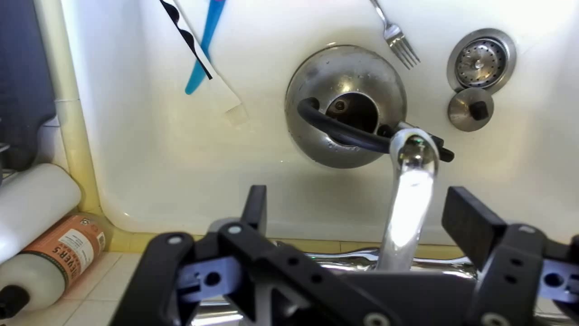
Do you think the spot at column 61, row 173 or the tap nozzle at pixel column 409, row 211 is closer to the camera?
The tap nozzle at pixel column 409, row 211 is in front.

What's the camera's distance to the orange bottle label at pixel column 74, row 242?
Close to 39.9 cm.

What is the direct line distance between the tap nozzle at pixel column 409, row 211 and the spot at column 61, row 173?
They're about 42.1 cm apart.

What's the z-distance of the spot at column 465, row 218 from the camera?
14.0 cm from the camera.

